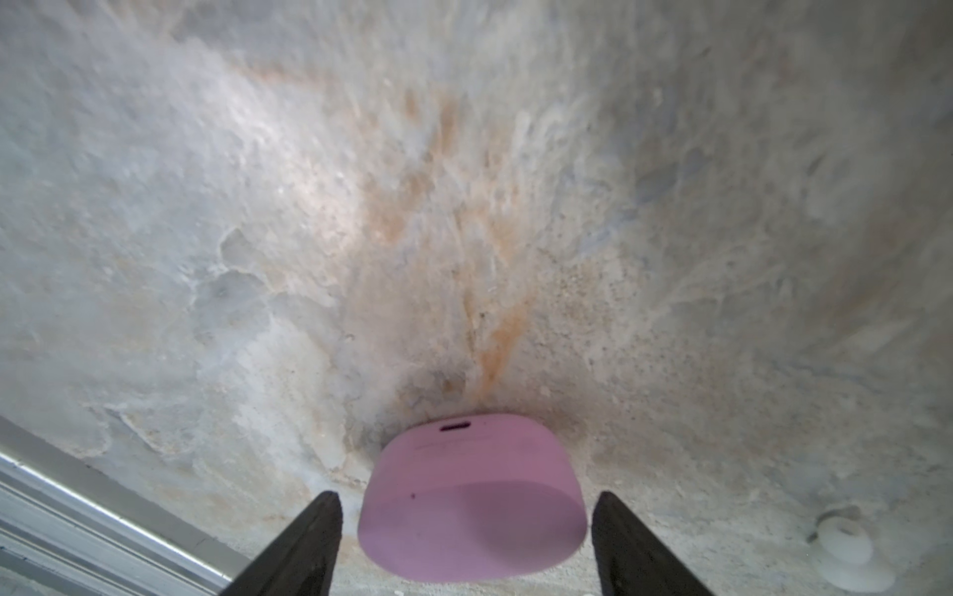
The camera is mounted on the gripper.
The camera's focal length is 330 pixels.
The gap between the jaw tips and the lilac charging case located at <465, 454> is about 2.2 cm.
